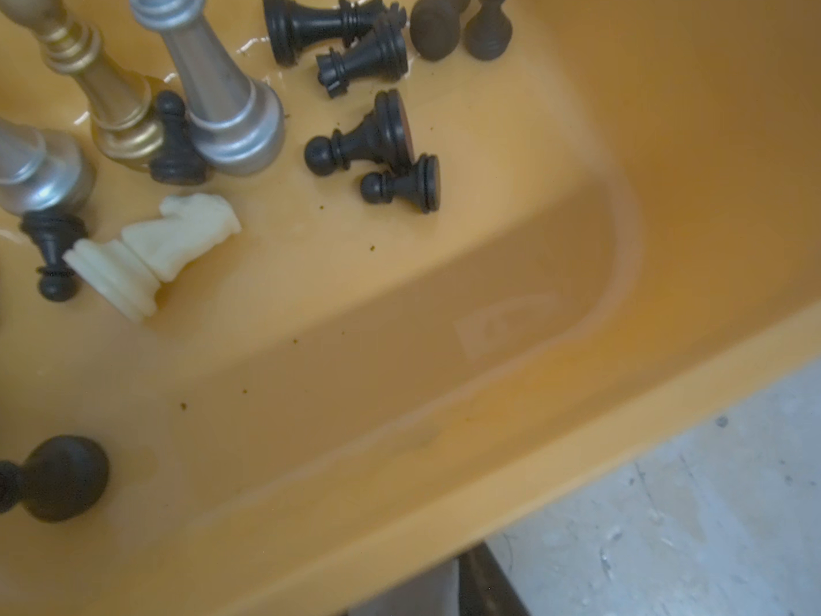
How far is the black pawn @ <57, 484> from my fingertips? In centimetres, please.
Roughly 8.5 cm.
